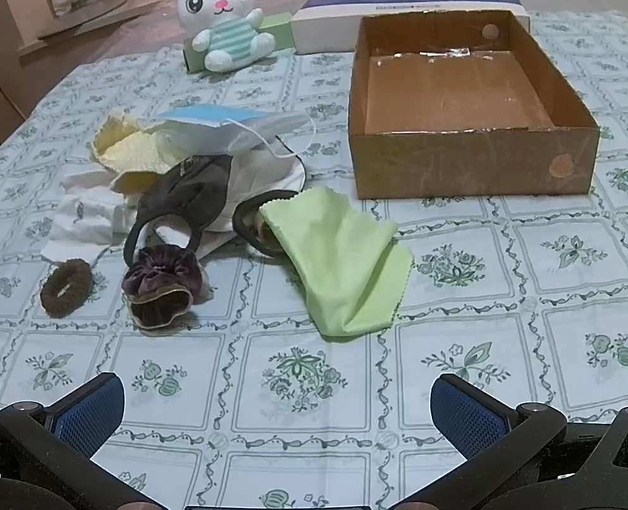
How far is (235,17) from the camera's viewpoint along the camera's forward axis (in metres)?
0.639

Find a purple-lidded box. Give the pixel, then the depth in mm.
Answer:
(405, 8), 612 mm

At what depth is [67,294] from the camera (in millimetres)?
351

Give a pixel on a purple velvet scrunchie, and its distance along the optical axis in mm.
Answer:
[161, 287], 310 mm

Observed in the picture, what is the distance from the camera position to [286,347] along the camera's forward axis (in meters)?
0.306

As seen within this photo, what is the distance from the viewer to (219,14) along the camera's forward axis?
0.626m

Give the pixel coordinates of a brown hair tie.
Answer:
(66, 287)

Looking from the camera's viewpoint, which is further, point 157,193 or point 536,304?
point 157,193

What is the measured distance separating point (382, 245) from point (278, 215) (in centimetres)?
7.9

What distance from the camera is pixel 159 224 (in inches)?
14.93

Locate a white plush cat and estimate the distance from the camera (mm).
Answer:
(226, 16), 632 mm

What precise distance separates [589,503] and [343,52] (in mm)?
701

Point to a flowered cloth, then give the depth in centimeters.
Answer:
(595, 301), 28.3 centimeters

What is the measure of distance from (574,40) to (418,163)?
1.568 feet

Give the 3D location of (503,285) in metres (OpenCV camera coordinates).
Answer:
(0.131, 0.021, 0.309)

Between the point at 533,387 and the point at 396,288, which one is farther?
the point at 396,288

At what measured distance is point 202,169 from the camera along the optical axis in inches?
14.07

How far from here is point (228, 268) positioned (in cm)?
36.8

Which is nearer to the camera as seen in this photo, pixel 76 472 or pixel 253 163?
pixel 76 472

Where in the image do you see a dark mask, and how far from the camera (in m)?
[183, 189], 0.353 m

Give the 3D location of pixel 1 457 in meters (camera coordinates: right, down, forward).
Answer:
(-0.060, 0.040, 0.071)

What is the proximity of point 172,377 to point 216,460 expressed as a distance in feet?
0.233

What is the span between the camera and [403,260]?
0.343m
